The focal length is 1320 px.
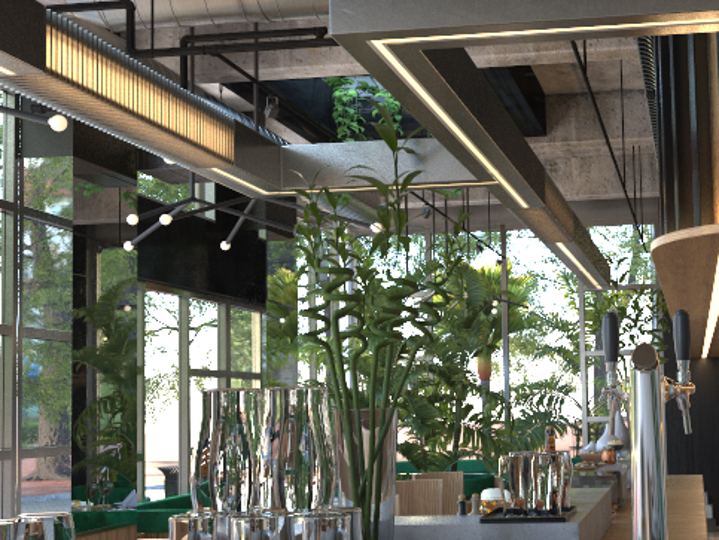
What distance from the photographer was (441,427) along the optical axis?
41.4 ft

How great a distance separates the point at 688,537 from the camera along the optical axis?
487cm

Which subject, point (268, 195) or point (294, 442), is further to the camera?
point (268, 195)

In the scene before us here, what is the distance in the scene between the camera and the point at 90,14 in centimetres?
690

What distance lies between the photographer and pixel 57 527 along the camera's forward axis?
2356mm

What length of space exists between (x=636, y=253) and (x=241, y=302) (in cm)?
564

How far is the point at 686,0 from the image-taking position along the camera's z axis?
2456 millimetres

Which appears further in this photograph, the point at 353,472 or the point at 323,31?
the point at 323,31

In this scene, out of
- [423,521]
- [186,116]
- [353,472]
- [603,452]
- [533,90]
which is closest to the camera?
[186,116]

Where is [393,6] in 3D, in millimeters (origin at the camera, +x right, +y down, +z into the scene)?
(68, -515, 2599)

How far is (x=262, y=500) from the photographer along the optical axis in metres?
2.16

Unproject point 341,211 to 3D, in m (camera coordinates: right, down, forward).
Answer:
(-0.17, -0.59, 13.52)

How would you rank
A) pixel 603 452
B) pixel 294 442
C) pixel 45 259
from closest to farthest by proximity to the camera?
pixel 294 442
pixel 603 452
pixel 45 259

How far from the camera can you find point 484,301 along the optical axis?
1292cm

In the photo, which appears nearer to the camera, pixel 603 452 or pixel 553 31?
pixel 553 31

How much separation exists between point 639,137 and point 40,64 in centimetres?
981

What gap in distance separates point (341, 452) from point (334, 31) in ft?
5.66

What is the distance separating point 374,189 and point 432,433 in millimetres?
8390

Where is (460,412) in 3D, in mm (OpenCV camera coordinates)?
(1006, 1415, 13041)

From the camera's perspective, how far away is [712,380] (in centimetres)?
1561

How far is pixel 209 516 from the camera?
7.15ft

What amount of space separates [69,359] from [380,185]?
17.1 ft

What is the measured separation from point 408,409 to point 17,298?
4.94 metres
